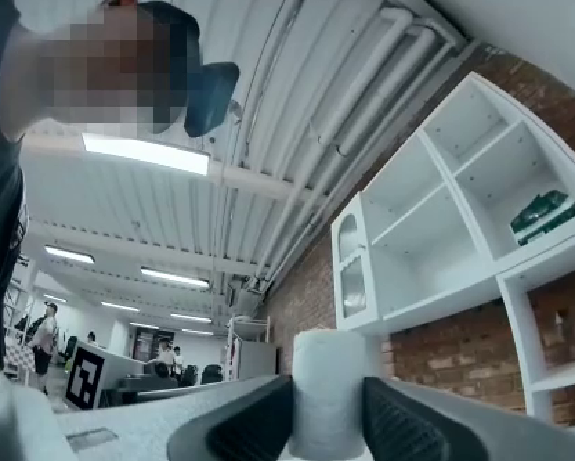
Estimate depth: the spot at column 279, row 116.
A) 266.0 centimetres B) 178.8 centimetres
B) 178.8 centimetres
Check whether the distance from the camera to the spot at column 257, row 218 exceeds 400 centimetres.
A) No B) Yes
A) No
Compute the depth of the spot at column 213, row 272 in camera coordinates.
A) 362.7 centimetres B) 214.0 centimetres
A) 362.7 centimetres
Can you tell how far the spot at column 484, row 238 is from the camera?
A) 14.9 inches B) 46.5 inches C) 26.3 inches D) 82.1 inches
A) 14.9 inches
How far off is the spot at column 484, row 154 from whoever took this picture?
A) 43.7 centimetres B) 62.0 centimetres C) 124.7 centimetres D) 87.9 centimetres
A) 43.7 centimetres
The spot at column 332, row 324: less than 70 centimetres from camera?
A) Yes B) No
B) No
